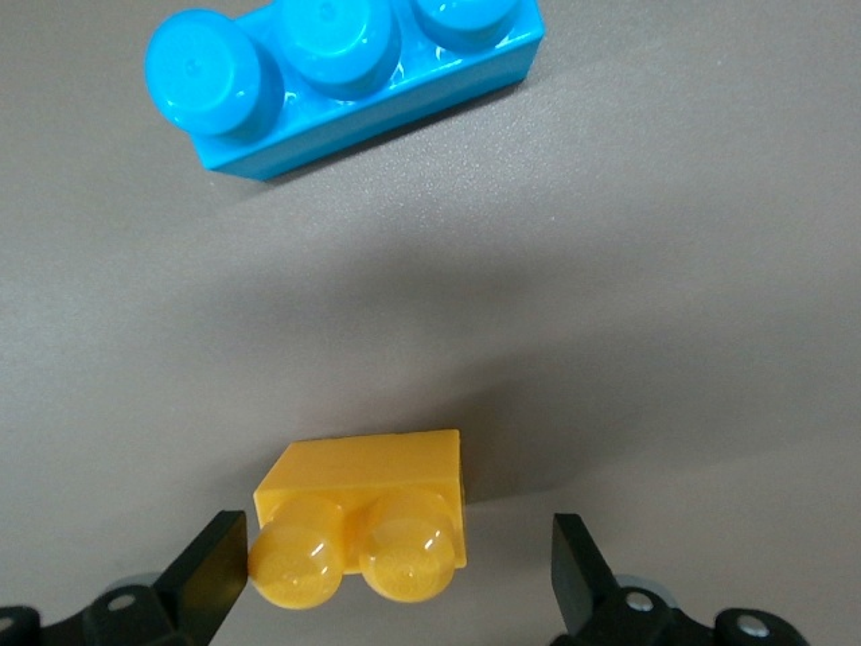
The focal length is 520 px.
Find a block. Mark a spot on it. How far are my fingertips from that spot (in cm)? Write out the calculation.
Where the fingertips would meet: at (401, 526), depth ≈ 16.4 cm
Block: at (276, 88), depth ≈ 12.6 cm
Ahead = object depth - fingertip depth = 12.6 - 16.4 = -3.8 cm
Right of the fingertips ≈ -2.8 cm
Down from the fingertips ≈ -12.1 cm
Total distance = √(ahead² + right² + down²) = √((-3.8)² + (-2.8)² + (-12.1)²) = 13.0 cm
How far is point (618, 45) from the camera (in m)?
0.161
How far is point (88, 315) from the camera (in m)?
0.183
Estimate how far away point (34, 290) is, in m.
0.182
